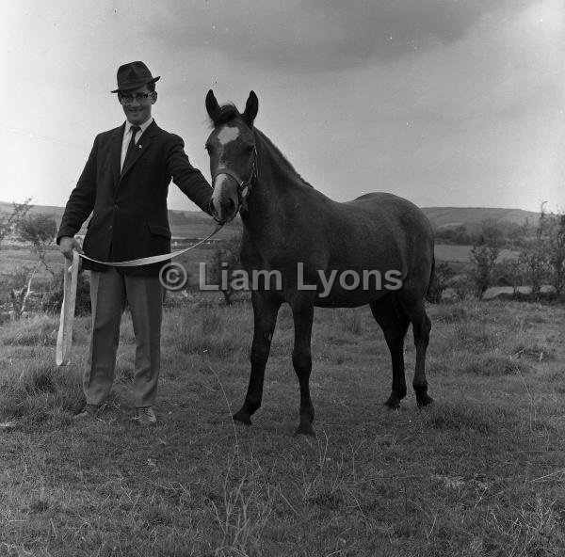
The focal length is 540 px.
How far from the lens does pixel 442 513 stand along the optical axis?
285 centimetres

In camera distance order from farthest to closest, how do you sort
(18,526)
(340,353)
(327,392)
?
(340,353)
(327,392)
(18,526)

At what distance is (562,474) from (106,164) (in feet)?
13.0

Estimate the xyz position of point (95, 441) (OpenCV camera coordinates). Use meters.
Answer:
(-1.34, 1.17, 3.83)

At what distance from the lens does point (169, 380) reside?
19.1 ft

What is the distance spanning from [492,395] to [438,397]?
60 cm

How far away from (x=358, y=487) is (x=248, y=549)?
1.03 meters

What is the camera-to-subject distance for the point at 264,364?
4.42m

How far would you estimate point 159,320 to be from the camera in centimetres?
440

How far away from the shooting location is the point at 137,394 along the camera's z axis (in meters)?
4.34

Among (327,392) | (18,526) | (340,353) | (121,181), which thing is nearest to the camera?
(18,526)

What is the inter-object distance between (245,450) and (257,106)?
246cm

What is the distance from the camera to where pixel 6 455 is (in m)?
3.46

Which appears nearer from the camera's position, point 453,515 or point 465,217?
point 453,515

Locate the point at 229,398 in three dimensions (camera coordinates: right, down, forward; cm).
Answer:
(-53, 120, 534)

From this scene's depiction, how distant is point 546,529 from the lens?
102 inches

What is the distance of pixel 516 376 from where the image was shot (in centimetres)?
646

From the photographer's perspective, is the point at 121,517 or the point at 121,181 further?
the point at 121,181

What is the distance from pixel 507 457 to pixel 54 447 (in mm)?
3166

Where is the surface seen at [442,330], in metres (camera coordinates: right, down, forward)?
(2.64, 0.86, 8.86)

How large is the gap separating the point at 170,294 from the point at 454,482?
905cm

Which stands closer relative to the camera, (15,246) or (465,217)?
(15,246)

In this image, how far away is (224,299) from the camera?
11891mm
